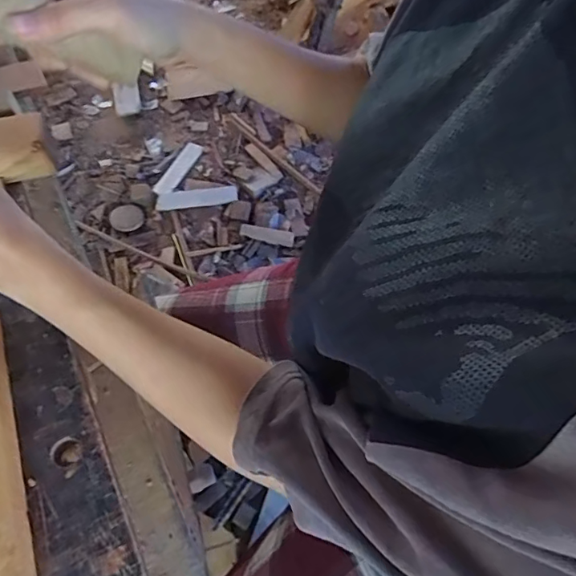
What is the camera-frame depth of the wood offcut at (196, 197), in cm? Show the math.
Edges: (156, 202), (238, 194)
Actual size across the line of sight ≈ 21.8 cm
Apparent size = √((238 − 156)² + (202 − 194)²) = 82 px
Focal length ≈ 490 px
Depth = focal length × actual size ÷ apparent size = 490 × 21.8 ÷ 82 = 130.3 cm
